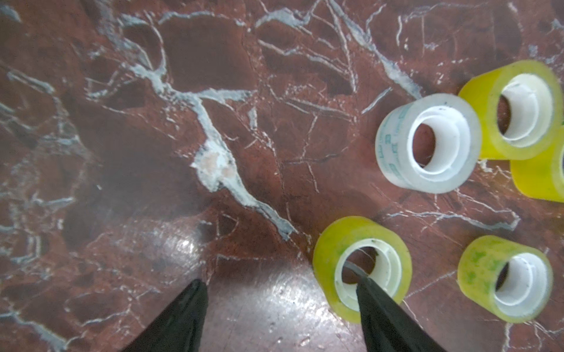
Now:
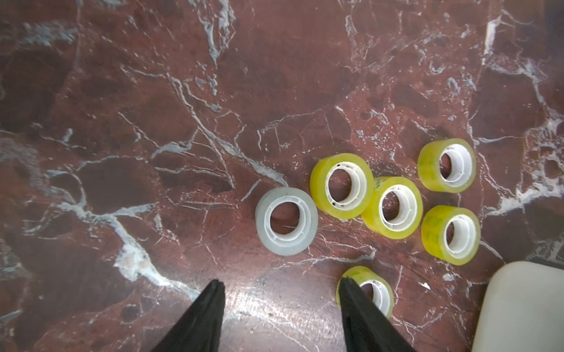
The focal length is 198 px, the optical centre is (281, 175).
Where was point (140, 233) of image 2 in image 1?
[229, 129]
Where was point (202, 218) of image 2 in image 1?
[308, 126]
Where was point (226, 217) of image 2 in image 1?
[339, 131]
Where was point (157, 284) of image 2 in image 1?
[242, 203]
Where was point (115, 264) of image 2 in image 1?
[193, 164]
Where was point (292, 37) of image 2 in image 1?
out of view
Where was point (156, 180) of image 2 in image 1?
[257, 59]
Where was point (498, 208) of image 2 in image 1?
out of view
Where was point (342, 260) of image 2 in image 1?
[474, 222]
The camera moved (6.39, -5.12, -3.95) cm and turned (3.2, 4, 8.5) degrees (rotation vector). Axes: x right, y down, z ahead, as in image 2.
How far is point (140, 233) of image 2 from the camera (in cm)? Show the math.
In image 1: (229, 129)
Lens distortion: small
With the camera's turn undone = (229, 129) rotated by (-3.2, -4, -8.5) degrees = (209, 149)
Shift in y = 149 - 233 = -84 px
Pixels from centre = 149 - 175 = -26 px
Depth = (focal length * move down - pixels from centre * move ahead) / shift = (198 * (-5.12) - (-26) * (-3.95)) / (-84) = (-1013.76 - 102.7) / (-84) = -1116.46 / (-84) = 13.3 cm
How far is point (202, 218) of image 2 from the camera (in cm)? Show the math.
In image 1: (308, 126)
Lens distortion: small
With the camera's turn undone = (308, 126) rotated by (-3.2, -4, -8.5) degrees = (287, 135)
Shift in x = 287 - 202 = 85 px
Pixels from centre = 287 - 281 = 6 px
Depth = (focal length * move right - pixels from centre * move ahead) / shift = (198 * 6.39 - 6 * (-3.95)) / 85 = (1265.22 - (-23.7)) / 85 = 1288.92 / 85 = 15.2 cm
